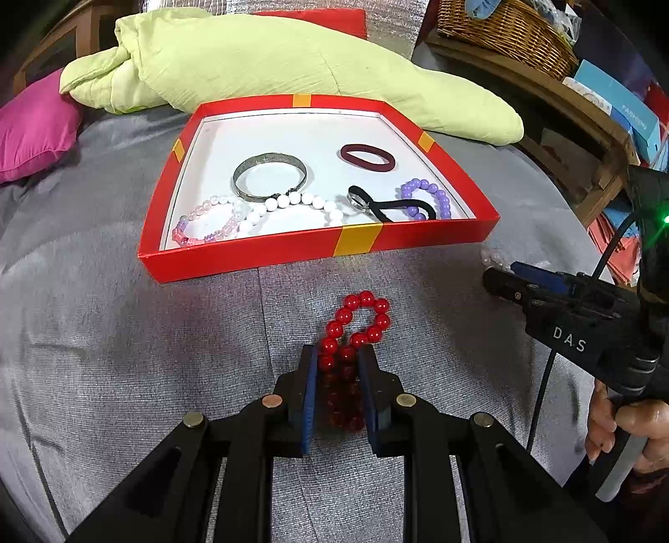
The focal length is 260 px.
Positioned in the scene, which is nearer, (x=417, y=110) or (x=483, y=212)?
(x=483, y=212)

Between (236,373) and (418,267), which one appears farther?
(418,267)

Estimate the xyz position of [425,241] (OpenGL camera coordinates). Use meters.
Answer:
(0.067, 0.033, -0.179)

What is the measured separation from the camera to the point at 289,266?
159 mm

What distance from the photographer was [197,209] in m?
0.170

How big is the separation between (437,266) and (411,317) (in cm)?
5.1

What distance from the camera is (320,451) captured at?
10.4cm

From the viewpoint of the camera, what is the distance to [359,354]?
4.41 inches

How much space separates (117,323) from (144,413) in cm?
6.1

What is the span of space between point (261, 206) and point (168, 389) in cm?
13.6

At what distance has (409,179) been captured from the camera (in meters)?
0.228

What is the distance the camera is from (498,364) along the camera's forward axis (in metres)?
0.139

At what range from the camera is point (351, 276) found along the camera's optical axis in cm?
16.1

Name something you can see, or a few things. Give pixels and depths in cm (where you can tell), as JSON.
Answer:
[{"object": "black hair tie", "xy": [388, 206]}, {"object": "red bead bracelet", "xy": [359, 321]}, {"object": "silver bangle", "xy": [269, 176]}, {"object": "magenta pillow", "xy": [33, 125]}, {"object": "red tray", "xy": [359, 242], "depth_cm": 16.0}, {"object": "maroon band", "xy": [367, 157]}]

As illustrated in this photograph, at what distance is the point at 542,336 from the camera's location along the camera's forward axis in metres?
0.097

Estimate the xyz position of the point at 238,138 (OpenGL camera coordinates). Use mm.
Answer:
(-106, 165, -238)

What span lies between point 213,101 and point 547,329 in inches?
15.92

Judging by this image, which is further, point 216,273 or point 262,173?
point 262,173
